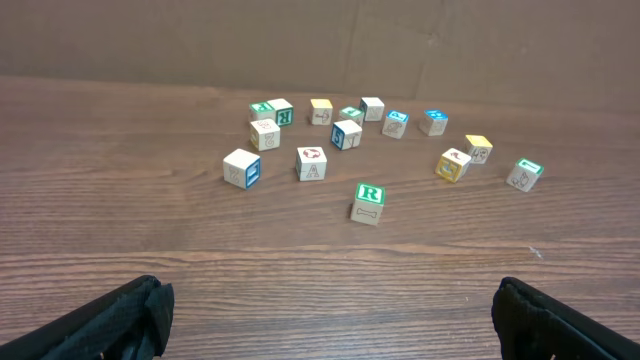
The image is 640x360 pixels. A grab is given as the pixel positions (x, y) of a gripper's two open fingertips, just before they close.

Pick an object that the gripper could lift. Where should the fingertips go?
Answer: [[330, 146], [364, 138]]

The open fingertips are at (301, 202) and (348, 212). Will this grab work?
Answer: No

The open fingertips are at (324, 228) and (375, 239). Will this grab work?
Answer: No

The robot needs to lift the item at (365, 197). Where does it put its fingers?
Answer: [[343, 204], [389, 215]]

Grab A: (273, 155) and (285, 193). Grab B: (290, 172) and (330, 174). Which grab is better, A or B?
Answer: B

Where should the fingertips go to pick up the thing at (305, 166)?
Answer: [[288, 170], [330, 169]]

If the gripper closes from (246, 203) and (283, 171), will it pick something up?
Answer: No

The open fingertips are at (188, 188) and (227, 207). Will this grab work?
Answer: No

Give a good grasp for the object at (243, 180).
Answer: [[218, 163], [265, 191]]

